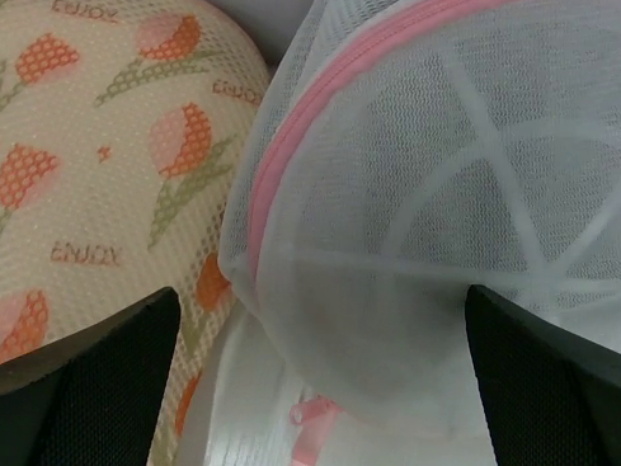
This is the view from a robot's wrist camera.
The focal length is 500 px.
- Identify the one closer to the camera: the small pink ribbon seen at (304, 436) or point (118, 279).
- Point (118, 279).
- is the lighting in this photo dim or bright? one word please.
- dim
- distance camera the pink zipper seen at (418, 23)
- Approx. 11.5 centimetres.
- Looking at this photo, what's the depth of the bag seen at (481, 182)?
- Approx. 13.2 centimetres.
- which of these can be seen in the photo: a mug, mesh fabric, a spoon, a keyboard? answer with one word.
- mesh
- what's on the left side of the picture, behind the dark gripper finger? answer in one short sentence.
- it's a cream mesh item printed with orange flowers and green leaves.
